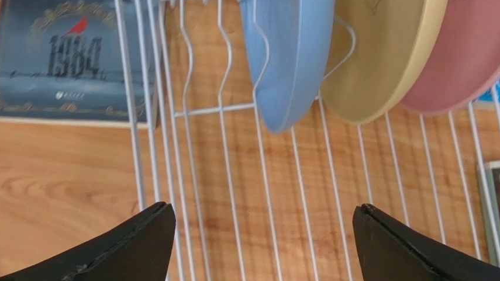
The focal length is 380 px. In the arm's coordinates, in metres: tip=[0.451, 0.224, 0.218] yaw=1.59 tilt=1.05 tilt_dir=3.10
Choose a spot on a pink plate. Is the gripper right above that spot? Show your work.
Pink plate: at (482, 30)
Going straight down, the gripper lands at: (243, 223)
Offset right in the image: about 0.143 m
Offset up in the image: about 0.114 m
Image right, in the arm's axes = (cos(yaw), sin(yaw)) = (cos(1.59), sin(1.59)) = (-0.019, 1.000)
Image up, in the arm's axes = (-sin(yaw), cos(yaw)) = (-1.000, -0.019)
Move = offset right * image right + offset up * image up = 0.143 * (-0.019, 1.000) + 0.114 * (-1.000, -0.019) = (-0.117, 0.141) m
Target = tip + move = (0.451, 0.224) + (-0.117, 0.141) = (0.334, 0.365) m
Distance to move = sqrt((-0.117)^2 + 0.141^2) = 0.183 m
Lined up (within 0.02 m)? 0.183 >= 0.02, so no
